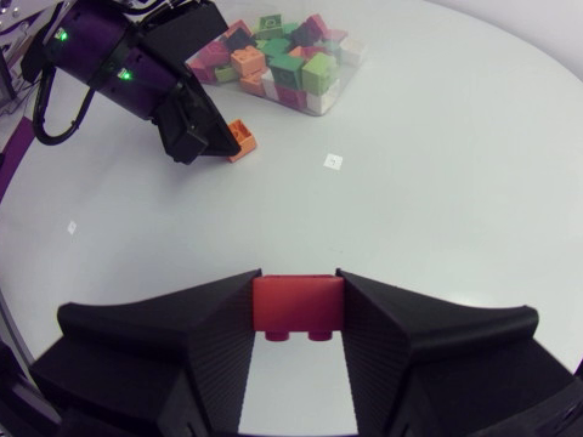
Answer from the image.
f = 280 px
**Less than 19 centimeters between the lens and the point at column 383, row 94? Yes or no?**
No

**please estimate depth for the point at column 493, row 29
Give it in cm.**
33.1 centimeters

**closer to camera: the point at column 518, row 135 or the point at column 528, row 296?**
The point at column 528, row 296

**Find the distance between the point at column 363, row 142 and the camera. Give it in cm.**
26.9 centimeters

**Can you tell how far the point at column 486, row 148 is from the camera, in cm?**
24.6 centimeters

